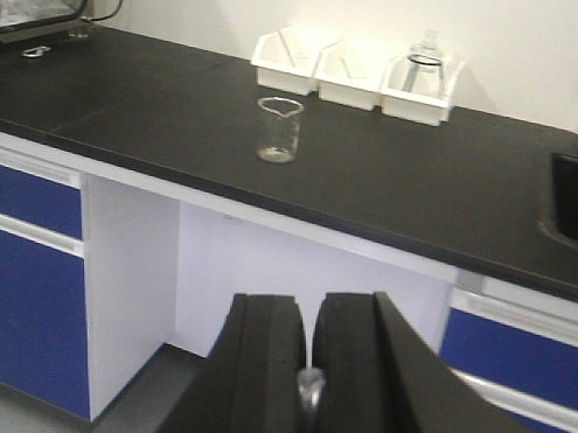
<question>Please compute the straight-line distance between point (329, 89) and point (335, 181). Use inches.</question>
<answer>I'd say 17.3 in.</answer>
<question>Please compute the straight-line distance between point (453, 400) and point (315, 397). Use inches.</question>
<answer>I'd say 0.8 in.</answer>
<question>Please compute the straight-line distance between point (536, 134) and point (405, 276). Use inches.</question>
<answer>I'd say 18.0 in.</answer>
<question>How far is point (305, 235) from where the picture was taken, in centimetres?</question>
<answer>Around 88.4 cm.</answer>
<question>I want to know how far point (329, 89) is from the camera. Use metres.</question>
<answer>Point (329, 89) sits about 1.327 m away.</answer>
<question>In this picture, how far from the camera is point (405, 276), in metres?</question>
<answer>1.195 m, roughly.</answer>
